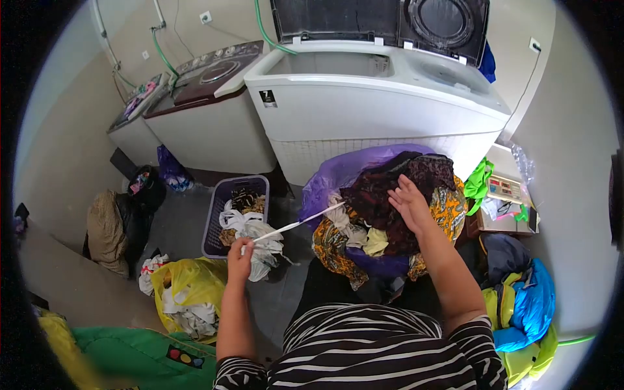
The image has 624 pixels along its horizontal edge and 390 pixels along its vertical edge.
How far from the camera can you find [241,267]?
42.7 centimetres

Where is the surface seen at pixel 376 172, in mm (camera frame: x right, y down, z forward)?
(146, -69, 501)

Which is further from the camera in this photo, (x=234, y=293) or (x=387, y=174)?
(x=387, y=174)

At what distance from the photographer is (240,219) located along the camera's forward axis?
113.3cm

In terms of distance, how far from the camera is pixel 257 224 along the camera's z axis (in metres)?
1.010

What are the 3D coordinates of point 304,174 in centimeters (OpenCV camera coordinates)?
(-8.3, -12.5, 102.1)

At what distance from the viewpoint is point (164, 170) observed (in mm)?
1363

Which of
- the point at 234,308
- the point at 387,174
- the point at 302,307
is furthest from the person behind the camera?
the point at 302,307

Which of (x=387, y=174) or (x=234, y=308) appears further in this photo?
(x=387, y=174)

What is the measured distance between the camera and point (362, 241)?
57.2cm

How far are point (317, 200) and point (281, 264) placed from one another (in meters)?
0.839

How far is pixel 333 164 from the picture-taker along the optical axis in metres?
0.633

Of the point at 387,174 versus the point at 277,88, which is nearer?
the point at 387,174

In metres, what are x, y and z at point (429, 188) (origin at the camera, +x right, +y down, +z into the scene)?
(0.270, -0.028, 0.444)

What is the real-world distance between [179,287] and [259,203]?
71.0 cm

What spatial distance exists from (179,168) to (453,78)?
1980 millimetres

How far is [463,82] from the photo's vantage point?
1.671 ft

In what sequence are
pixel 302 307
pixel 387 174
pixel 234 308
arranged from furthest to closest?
pixel 302 307 → pixel 387 174 → pixel 234 308

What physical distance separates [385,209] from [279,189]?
1.089 meters

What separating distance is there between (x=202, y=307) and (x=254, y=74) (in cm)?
109.0

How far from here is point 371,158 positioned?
1.853 ft

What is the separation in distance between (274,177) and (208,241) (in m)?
0.670

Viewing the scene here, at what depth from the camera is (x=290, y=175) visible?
3.580ft
